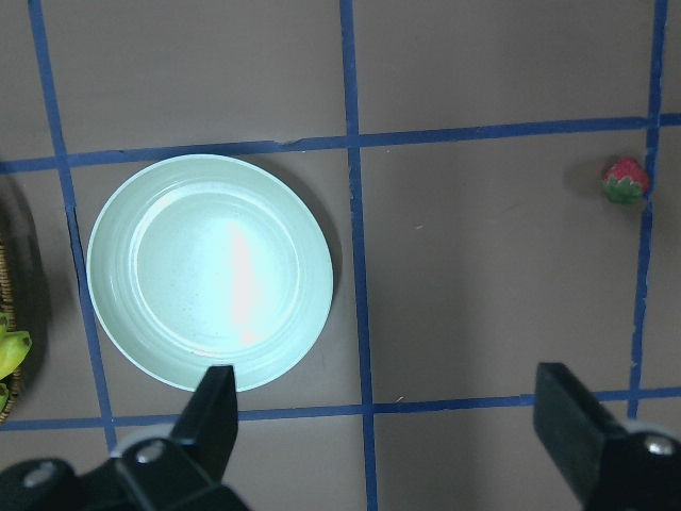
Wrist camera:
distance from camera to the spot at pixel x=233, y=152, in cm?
Estimated at 40.4 centimeters.
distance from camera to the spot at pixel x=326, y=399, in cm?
Estimated at 45.1 centimeters.
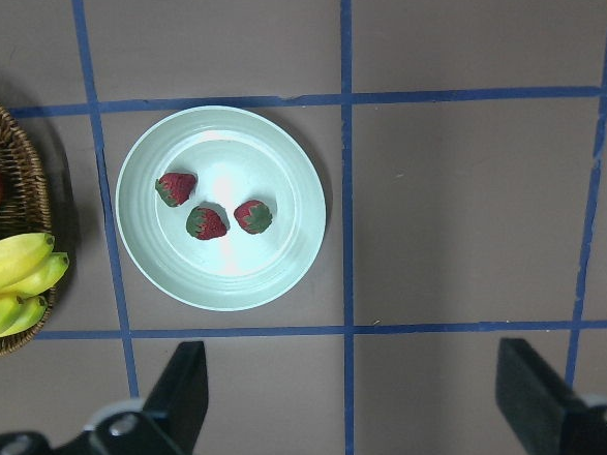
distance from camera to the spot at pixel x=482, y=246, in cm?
Estimated at 48.1 centimeters.
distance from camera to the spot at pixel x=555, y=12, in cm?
Estimated at 42.4 centimeters.
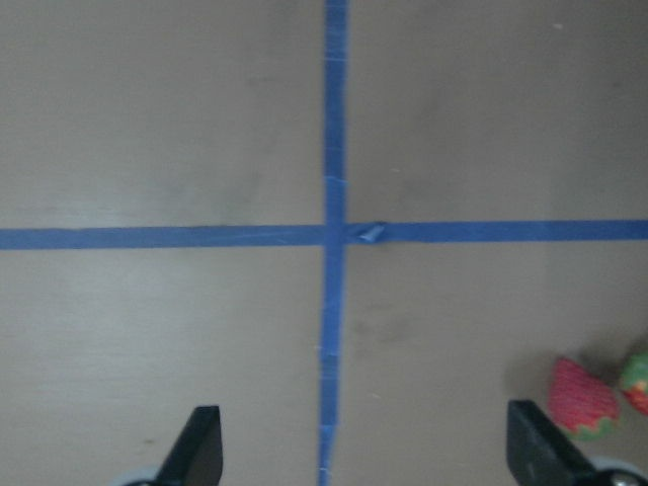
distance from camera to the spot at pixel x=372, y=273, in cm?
Estimated at 22.4 centimeters.
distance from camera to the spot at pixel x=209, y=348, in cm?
Estimated at 23.2 centimeters.
